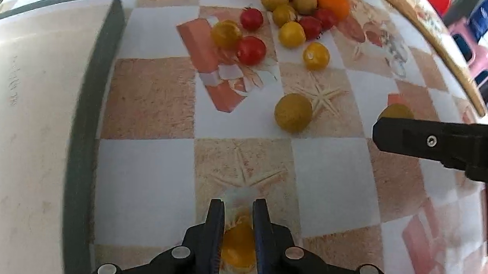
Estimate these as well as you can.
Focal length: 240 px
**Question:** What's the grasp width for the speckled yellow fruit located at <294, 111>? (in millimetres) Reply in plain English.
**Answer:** The physical width of the speckled yellow fruit located at <294, 111> comes out to 24 millimetres.

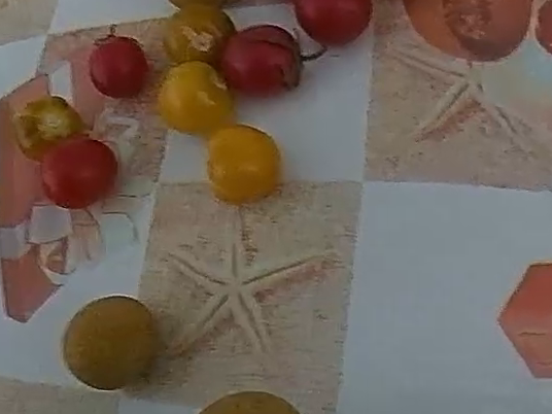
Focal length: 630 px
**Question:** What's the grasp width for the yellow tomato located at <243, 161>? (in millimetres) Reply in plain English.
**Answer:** The physical width of the yellow tomato located at <243, 161> comes out to 20 millimetres.

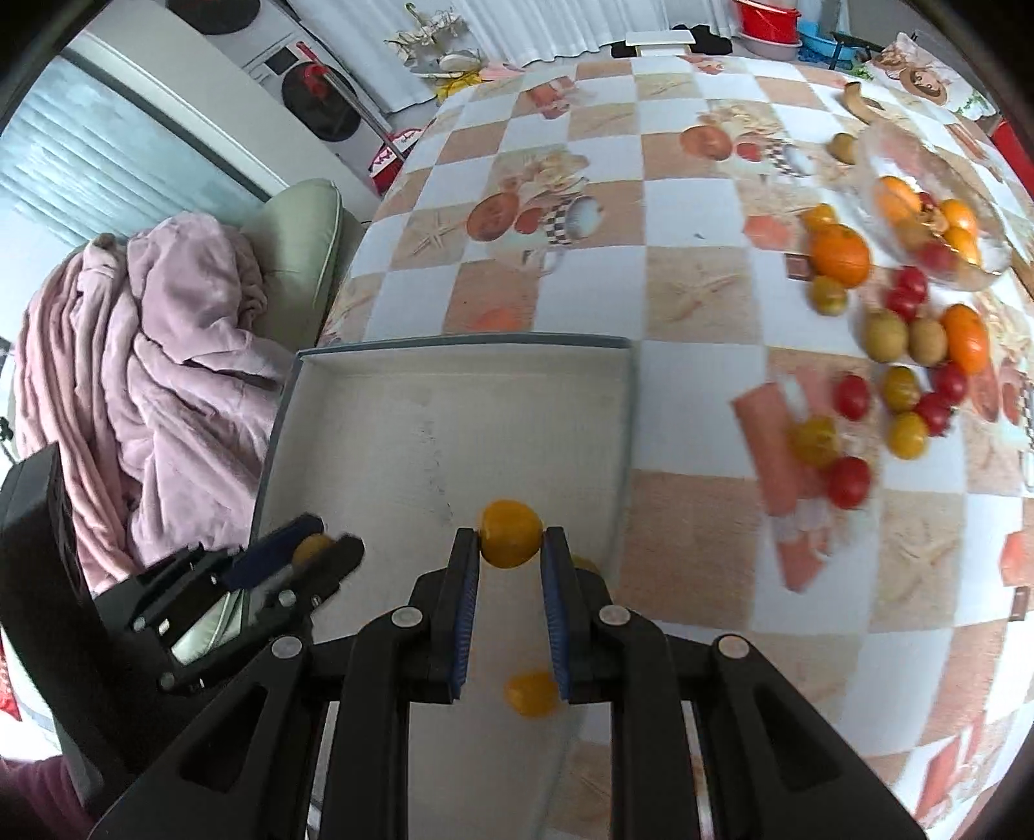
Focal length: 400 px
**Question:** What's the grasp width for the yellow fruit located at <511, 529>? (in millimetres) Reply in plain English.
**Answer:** The physical width of the yellow fruit located at <511, 529> comes out to 19 millimetres.

